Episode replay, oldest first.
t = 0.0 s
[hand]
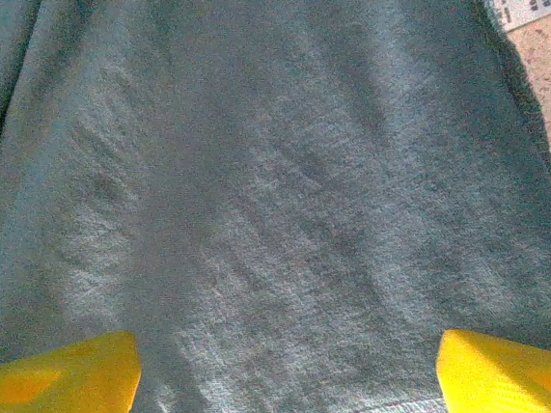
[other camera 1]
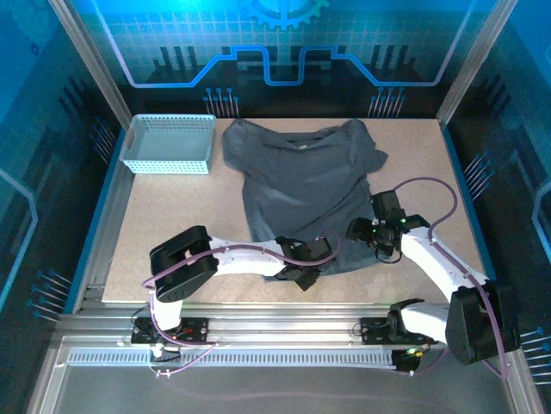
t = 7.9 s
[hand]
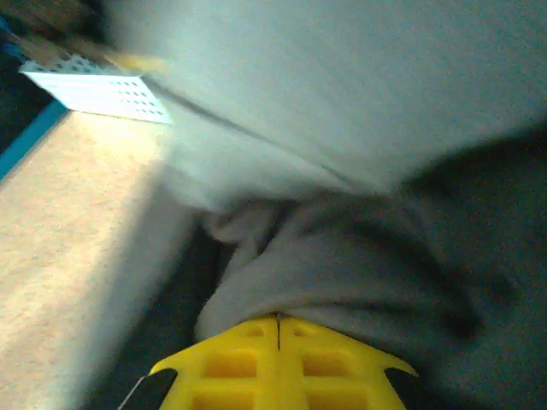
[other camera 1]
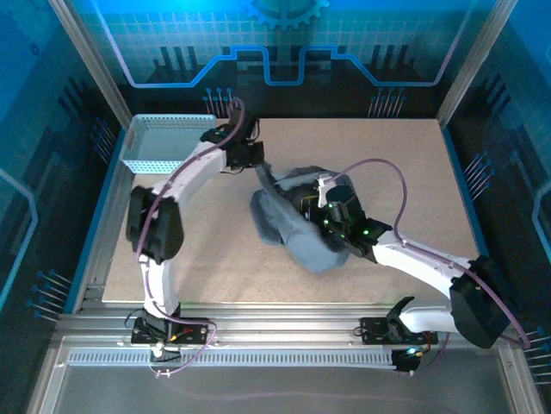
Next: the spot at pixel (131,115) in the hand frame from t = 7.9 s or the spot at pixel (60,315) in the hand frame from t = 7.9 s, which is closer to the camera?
The nearer one is the spot at pixel (60,315) in the hand frame from t = 7.9 s.
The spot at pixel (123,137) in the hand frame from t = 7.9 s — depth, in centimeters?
I'd say 47.2 centimeters.
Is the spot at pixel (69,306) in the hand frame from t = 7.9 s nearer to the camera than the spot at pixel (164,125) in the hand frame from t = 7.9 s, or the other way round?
It's the spot at pixel (69,306) in the hand frame from t = 7.9 s.
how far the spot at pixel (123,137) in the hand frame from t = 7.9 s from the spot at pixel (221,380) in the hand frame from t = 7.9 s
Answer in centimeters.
Roughly 47.8 centimeters in a straight line.
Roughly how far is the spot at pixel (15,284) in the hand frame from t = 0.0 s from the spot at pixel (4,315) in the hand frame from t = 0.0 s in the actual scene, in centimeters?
Roughly 2.0 centimeters in a straight line.
